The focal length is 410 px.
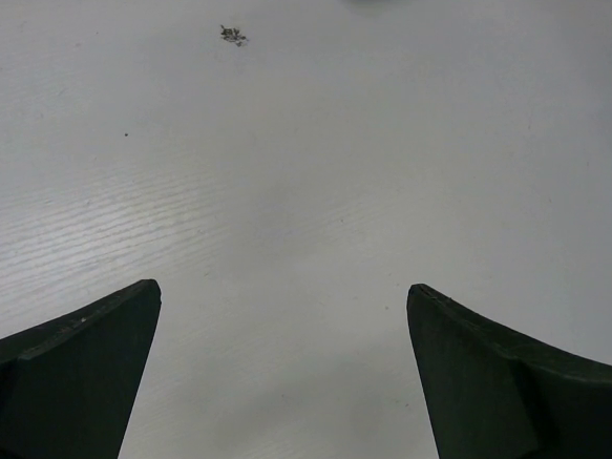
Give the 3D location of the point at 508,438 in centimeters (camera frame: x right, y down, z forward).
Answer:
(3.9, 4.0, 7.7)

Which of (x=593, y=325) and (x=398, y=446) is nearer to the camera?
(x=398, y=446)

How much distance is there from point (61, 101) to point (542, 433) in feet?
1.088

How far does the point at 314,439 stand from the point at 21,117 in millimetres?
305

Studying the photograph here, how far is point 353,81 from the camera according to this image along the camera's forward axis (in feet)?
1.123

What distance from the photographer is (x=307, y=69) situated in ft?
1.100

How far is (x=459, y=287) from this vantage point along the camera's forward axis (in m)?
0.329

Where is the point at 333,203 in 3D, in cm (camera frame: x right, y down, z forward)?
(2.1, -2.0, 31.9)

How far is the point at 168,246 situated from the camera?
0.938ft

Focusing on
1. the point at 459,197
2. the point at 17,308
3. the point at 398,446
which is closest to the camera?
the point at 17,308

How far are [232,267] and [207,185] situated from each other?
63 mm

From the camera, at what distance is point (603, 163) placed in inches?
15.12

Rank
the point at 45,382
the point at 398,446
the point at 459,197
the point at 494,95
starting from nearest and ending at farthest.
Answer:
1. the point at 45,382
2. the point at 398,446
3. the point at 459,197
4. the point at 494,95

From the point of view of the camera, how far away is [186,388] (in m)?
0.271

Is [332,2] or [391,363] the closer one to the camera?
[391,363]

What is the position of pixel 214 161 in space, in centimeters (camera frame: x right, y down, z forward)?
(-6.8, -5.0, 30.4)

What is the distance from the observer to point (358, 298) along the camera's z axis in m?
0.309

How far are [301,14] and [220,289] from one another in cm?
23.4

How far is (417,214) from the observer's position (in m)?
0.333

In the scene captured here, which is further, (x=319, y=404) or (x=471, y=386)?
(x=319, y=404)

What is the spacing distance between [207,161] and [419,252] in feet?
0.585

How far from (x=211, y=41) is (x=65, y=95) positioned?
115 mm

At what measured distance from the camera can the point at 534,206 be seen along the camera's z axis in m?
0.359
